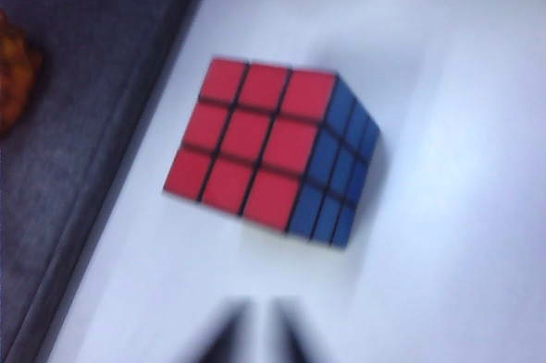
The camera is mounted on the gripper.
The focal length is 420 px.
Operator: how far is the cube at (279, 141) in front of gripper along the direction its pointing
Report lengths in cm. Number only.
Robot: 6.1
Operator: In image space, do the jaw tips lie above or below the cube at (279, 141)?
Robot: below
